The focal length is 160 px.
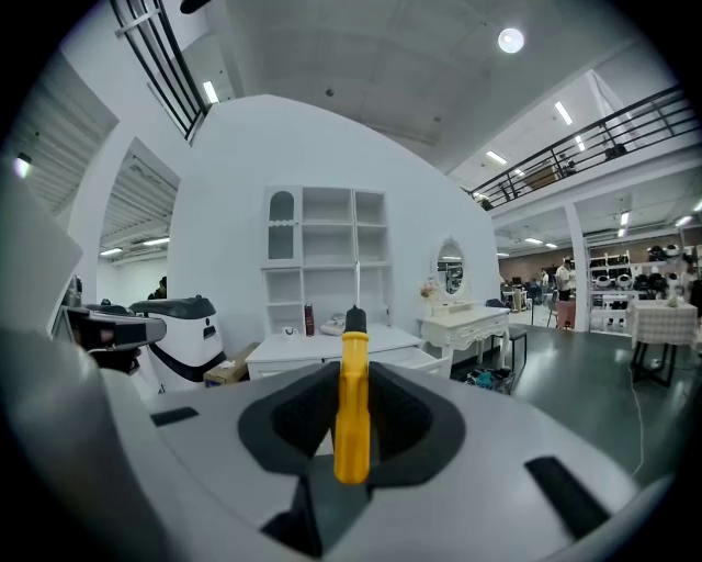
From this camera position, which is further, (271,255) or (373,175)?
(373,175)

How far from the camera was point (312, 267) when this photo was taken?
3.945 ft

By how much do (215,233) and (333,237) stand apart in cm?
110.7

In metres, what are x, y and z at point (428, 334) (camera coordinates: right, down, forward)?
(0.712, 0.529, 1.483)

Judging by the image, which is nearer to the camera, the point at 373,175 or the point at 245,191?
the point at 245,191

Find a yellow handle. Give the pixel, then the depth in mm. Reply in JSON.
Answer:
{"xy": [352, 406], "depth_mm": 93}

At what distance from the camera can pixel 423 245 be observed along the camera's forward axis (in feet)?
5.547

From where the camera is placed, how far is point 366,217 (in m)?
1.548

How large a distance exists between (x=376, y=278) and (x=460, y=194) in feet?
5.647

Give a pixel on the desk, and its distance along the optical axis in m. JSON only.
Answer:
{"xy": [319, 347], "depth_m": 0.942}

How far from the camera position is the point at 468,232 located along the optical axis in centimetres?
188.4

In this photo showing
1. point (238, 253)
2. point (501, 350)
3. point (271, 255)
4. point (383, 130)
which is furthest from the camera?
point (383, 130)

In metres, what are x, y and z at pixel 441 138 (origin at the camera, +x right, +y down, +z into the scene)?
(2.823, -4.579, 4.053)

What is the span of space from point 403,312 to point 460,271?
923 mm

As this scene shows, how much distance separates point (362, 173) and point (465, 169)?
554.6 cm

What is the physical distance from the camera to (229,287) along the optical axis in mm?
1246

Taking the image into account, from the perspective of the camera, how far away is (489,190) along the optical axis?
3.766 metres

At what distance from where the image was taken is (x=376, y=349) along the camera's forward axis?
2.902ft

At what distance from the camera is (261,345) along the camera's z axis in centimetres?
95.1
